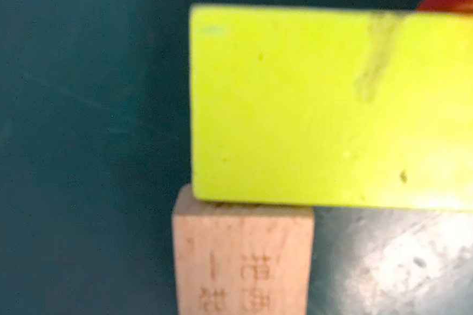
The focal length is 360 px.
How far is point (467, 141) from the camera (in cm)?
5.8
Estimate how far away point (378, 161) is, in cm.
6.0
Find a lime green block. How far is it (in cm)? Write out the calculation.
Location: (350, 109)
Opposite edges: (388, 207), (395, 12)
Size in the image = √((395 − 388)² + (207 − 12)²) = 195 px
Real size ≈ 2.9 cm
Distance = focal length × real size ÷ size in the image = 360 × 2.9 ÷ 195 = 5.4 cm
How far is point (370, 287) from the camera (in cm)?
8.3
